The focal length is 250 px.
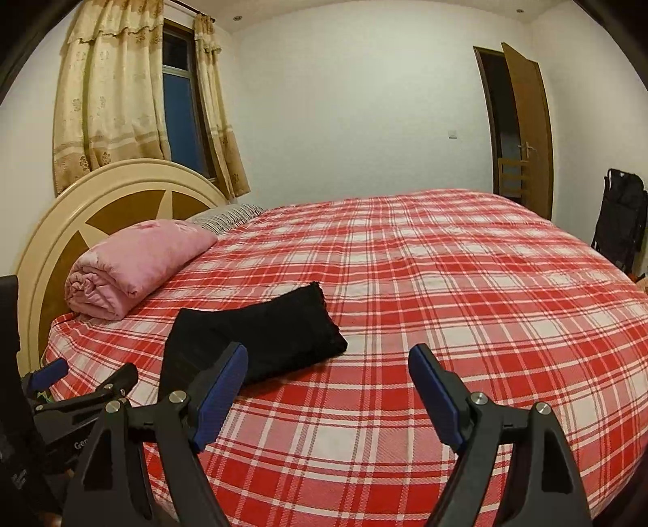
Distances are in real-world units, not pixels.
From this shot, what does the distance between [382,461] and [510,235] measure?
2.395 feet

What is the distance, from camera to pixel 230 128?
63.66 inches

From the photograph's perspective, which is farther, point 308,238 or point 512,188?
point 512,188

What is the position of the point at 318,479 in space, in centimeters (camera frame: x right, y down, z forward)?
(-0.7, 19.6, 18.4)

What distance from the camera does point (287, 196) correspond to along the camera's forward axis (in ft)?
6.92

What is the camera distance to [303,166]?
2.03 meters

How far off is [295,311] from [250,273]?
271 millimetres

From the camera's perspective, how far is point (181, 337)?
1.328 feet

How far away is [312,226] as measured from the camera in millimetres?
951

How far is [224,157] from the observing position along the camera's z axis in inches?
65.13

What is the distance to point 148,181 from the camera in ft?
3.31

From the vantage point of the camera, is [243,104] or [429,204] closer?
[429,204]

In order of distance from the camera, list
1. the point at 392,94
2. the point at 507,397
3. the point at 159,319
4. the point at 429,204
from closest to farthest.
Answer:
the point at 507,397 → the point at 159,319 → the point at 429,204 → the point at 392,94

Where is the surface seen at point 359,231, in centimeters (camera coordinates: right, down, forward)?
(11.6, -15.8, 82.4)

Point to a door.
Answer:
[526, 129]

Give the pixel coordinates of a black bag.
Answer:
(619, 211)

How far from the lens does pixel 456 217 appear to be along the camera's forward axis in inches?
32.68

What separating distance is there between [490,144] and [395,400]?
266.1 centimetres

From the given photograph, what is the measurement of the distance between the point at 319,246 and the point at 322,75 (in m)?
1.96
